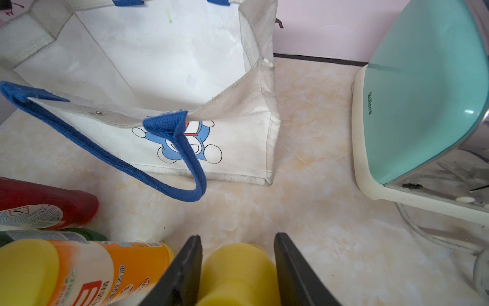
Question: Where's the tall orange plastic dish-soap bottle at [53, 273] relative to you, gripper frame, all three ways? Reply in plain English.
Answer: For the jaws to reach the tall orange plastic dish-soap bottle at [53, 273], they need to travel 12.2 centimeters left, 3.1 centimeters down and 0.2 centimeters forward.

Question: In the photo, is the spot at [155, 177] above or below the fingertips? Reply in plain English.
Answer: In the photo, the spot at [155, 177] is above the fingertips.

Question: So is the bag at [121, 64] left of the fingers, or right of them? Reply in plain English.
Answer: Measured against the claw, the bag at [121, 64] lies left.

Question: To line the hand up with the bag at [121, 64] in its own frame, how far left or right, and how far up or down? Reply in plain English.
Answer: In the end effector's frame, pointing the fingers straight at the bag at [121, 64] calls for a shift of 21.7 centimeters left and 7.5 centimeters up.

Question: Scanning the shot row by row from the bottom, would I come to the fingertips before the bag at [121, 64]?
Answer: Yes.

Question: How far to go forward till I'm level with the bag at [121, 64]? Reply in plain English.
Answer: Along where the gripper points, the separation between its tips and the bag at [121, 64] is 27.9 centimeters.

